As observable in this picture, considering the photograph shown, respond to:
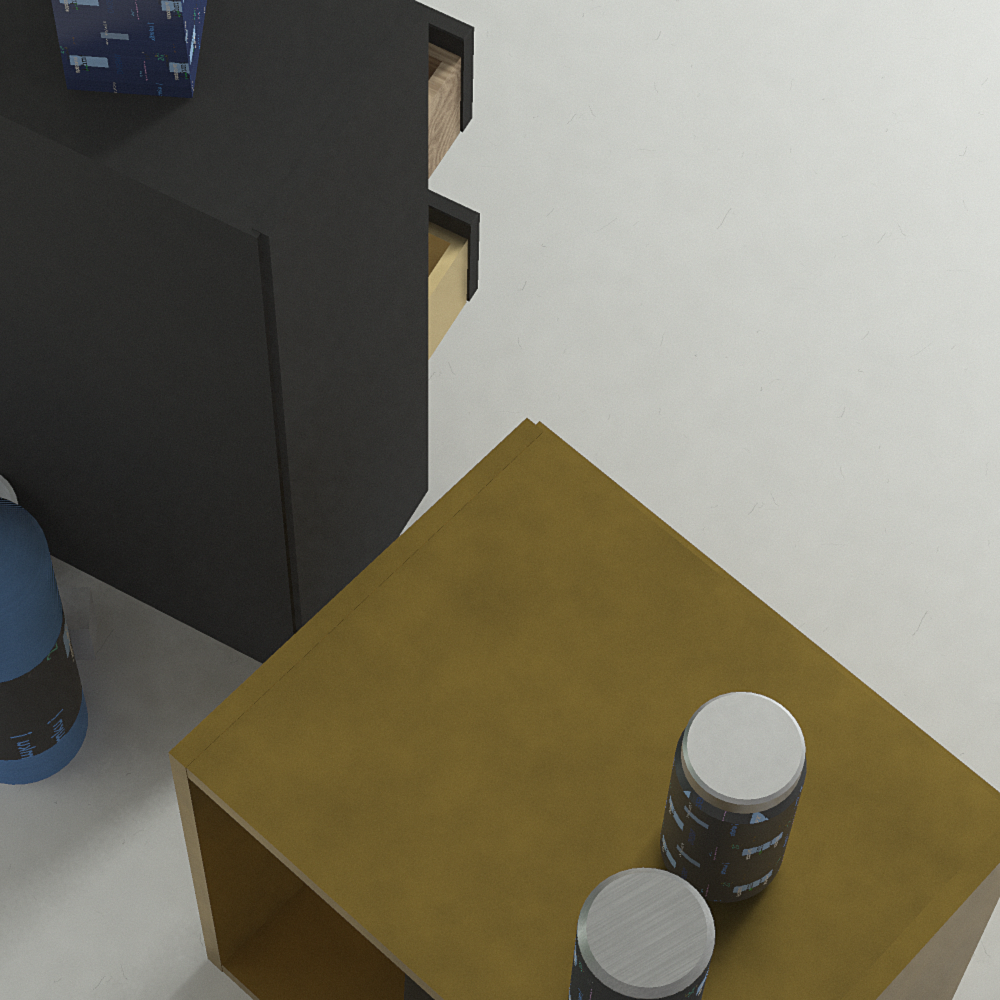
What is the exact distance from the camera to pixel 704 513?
6.734ft

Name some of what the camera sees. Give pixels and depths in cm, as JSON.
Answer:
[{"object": "can", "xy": [642, 939], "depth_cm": 143.7}]

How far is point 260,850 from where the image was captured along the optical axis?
70.63 inches

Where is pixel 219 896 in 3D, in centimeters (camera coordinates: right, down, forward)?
(-16.7, 23.5, 178.9)

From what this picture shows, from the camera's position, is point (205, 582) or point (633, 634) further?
point (205, 582)

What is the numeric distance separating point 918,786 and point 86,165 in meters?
0.547

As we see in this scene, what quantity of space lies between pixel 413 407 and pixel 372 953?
1.134 ft

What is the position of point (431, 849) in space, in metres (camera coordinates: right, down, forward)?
(-0.036, 0.184, 1.587)

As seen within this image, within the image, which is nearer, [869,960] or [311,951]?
[869,960]

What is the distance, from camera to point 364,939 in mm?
1889

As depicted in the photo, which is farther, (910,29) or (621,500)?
(910,29)

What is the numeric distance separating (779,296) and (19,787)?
2.083ft

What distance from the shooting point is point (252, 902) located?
184.7 centimetres

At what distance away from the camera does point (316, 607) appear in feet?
6.318

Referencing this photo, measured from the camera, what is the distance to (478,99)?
221.2 cm

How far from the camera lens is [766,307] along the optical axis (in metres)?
2.132

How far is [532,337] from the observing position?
2116 mm

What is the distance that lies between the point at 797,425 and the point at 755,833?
0.642m
